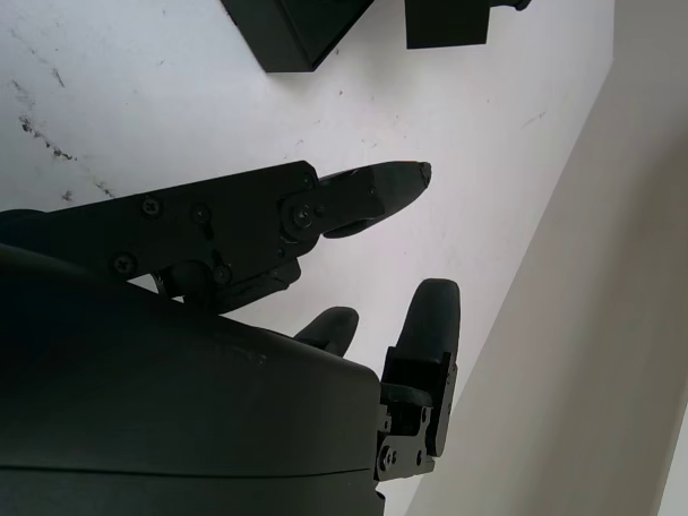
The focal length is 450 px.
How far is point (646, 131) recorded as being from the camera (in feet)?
3.752

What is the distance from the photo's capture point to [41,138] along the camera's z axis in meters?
0.179

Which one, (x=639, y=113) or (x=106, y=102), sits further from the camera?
(x=639, y=113)

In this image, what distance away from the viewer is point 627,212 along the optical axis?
3.613ft

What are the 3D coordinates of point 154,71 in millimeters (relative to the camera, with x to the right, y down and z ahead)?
(-88, -87, 206)

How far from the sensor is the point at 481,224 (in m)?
0.582

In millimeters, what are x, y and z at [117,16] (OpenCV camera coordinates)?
(-97, -103, 189)

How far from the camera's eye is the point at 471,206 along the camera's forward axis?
54.1 cm

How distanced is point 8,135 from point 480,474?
920 millimetres

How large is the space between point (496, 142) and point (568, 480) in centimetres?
72.4

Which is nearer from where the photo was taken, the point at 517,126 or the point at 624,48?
the point at 517,126

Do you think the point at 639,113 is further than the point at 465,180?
Yes

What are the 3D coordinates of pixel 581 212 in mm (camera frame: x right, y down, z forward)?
(596, -116, 1106)

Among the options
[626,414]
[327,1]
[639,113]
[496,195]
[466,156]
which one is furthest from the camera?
[639,113]

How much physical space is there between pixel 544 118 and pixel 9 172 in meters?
0.700

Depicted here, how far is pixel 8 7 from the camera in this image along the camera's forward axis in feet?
0.531

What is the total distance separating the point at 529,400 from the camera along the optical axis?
3.138 ft

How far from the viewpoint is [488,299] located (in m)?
0.688

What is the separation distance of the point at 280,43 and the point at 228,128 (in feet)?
0.174

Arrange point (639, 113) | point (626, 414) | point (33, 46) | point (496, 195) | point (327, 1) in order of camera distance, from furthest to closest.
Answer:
point (639, 113)
point (626, 414)
point (496, 195)
point (327, 1)
point (33, 46)

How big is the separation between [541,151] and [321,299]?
533 millimetres

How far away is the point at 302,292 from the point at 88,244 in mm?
263

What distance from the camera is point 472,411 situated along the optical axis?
85.5 cm
